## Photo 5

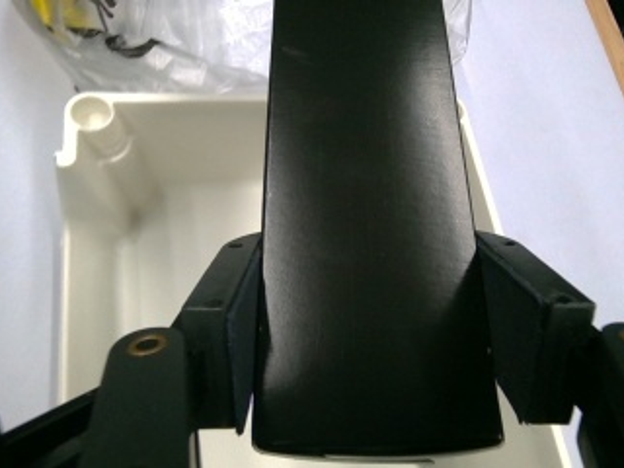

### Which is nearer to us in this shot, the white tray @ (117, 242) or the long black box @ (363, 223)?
long black box

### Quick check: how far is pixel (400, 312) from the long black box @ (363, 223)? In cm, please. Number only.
2.1

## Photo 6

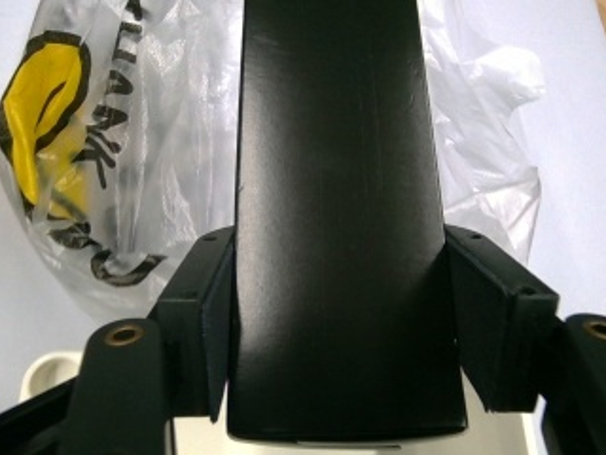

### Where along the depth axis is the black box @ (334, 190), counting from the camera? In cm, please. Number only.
9.4

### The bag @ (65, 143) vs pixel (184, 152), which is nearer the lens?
bag @ (65, 143)

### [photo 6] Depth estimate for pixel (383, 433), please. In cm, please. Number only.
8.0

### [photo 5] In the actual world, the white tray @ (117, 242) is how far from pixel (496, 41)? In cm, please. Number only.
34.0

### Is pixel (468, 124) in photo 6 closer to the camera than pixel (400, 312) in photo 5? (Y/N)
N

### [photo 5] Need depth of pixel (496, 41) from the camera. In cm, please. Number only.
36.0

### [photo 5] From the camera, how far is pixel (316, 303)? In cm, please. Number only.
8.7

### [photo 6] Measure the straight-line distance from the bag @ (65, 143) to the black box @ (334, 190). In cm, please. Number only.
16.5

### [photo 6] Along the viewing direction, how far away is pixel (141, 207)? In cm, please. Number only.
22.0

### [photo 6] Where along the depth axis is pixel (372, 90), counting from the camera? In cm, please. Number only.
10.5

